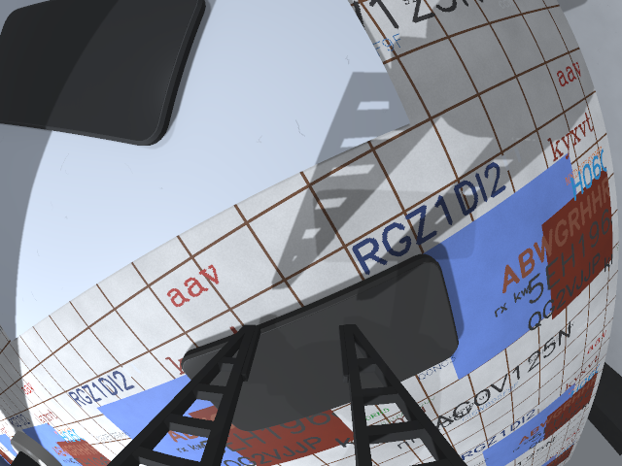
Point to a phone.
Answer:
[311, 345]

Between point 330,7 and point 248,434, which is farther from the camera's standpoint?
point 248,434

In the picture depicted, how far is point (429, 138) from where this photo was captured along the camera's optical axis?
115 millimetres

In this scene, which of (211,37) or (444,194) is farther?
(444,194)

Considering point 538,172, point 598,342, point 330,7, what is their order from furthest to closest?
point 598,342, point 538,172, point 330,7

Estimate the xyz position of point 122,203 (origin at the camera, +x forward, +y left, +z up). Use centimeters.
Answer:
(11.2, 8.6, 1.4)

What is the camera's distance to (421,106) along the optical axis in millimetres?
111

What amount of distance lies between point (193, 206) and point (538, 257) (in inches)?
7.45

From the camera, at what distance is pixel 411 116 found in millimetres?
112

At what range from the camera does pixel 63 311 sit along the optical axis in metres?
0.13

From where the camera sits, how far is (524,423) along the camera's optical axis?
0.619ft

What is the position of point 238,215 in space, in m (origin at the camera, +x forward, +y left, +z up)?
(0.120, 0.031, 0.008)

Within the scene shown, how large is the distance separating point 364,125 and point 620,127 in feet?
1.47

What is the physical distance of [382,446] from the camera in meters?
0.17

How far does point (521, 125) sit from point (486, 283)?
0.09 metres

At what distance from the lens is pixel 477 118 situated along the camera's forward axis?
0.11 m

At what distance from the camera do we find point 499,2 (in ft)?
0.31

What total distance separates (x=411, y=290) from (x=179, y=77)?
13.6 cm
